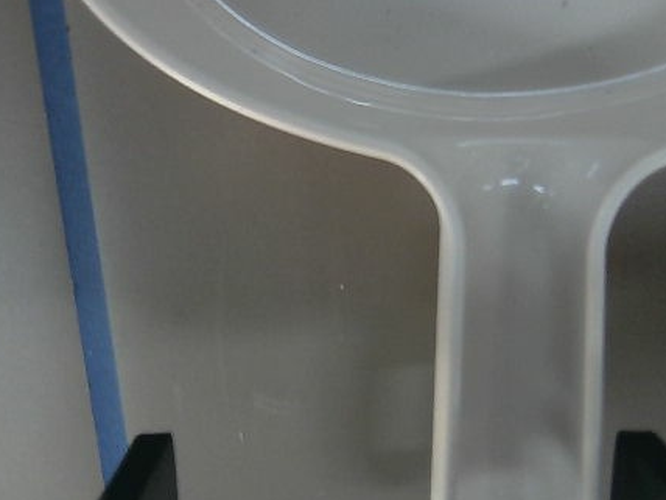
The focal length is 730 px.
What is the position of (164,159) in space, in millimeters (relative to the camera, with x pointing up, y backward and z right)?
(26, -210, -48)

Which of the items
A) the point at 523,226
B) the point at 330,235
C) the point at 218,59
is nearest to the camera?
the point at 523,226

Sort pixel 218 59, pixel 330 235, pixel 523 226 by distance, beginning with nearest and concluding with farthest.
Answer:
pixel 523 226
pixel 218 59
pixel 330 235

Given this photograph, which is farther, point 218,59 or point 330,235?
point 330,235

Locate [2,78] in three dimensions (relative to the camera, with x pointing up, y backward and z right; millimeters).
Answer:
(48, -209, -94)

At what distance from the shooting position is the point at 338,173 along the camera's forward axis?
206mm

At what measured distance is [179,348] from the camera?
0.221 meters

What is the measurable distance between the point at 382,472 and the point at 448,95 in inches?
4.51

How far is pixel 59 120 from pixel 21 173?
2.0cm

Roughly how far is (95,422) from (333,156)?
4.43 inches

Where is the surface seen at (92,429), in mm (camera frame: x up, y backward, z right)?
(-57, -229, -76)

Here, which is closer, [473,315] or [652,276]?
[473,315]

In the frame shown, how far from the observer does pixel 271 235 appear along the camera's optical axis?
0.693ft

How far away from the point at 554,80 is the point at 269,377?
117 mm

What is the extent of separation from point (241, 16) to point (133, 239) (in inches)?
2.79

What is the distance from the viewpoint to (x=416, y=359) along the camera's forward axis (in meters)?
0.215

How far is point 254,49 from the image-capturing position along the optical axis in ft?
0.634

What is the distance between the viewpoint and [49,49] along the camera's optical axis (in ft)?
0.677

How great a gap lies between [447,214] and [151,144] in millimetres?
92

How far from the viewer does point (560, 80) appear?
0.192 metres

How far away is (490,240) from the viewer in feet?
0.535

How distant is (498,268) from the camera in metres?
0.164
